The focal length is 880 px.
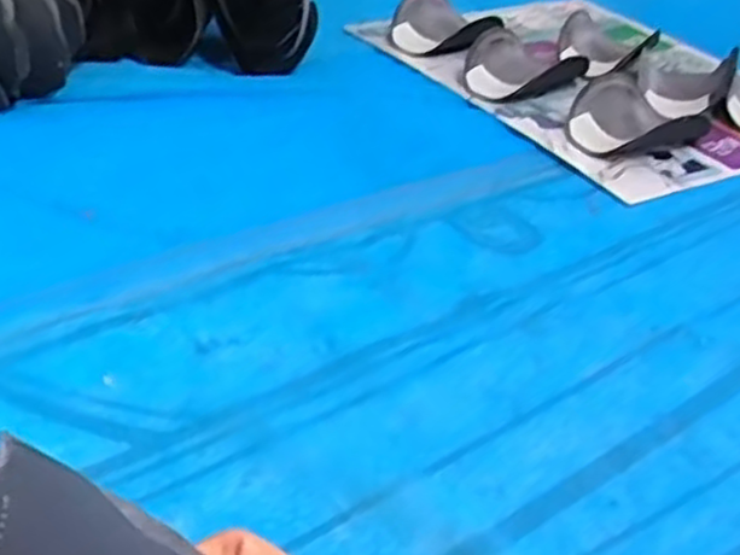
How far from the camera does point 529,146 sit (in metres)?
0.85

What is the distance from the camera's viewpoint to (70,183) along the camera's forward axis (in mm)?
688

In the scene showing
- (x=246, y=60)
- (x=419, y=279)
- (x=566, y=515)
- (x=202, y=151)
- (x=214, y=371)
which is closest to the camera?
(x=566, y=515)

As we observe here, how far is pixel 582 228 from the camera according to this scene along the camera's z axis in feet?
2.35

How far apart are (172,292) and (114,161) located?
18.0 centimetres

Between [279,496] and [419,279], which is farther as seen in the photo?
[419,279]

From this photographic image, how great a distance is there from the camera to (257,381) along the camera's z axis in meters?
0.53

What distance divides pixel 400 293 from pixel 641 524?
0.23 metres

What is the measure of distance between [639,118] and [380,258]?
0.41m

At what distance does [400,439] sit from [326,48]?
25.13 inches

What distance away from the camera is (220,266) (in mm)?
627

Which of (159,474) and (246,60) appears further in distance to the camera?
(246,60)

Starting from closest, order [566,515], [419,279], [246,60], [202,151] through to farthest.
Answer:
1. [566,515]
2. [419,279]
3. [202,151]
4. [246,60]

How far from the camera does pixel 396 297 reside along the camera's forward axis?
1.986 ft

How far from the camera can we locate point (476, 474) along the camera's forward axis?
0.48 metres

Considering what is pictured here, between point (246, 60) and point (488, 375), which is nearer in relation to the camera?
point (488, 375)

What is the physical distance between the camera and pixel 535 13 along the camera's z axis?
124.4 cm

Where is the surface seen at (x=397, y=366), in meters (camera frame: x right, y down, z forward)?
(0.018, 0.056, 0.551)

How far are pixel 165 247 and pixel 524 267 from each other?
26.4 centimetres

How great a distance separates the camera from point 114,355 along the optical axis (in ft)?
1.77

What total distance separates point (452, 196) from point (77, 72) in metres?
0.41

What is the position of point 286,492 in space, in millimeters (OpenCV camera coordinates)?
(-44, 114, 465)

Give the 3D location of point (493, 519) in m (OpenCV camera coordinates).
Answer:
(0.065, 0.127, 0.458)
